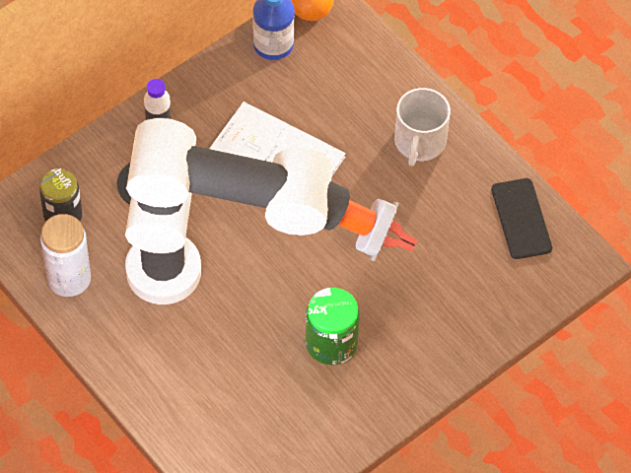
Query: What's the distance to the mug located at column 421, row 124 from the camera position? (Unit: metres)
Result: 4.07 meters
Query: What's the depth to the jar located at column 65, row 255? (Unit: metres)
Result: 3.78 meters
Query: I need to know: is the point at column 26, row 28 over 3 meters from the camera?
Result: Yes
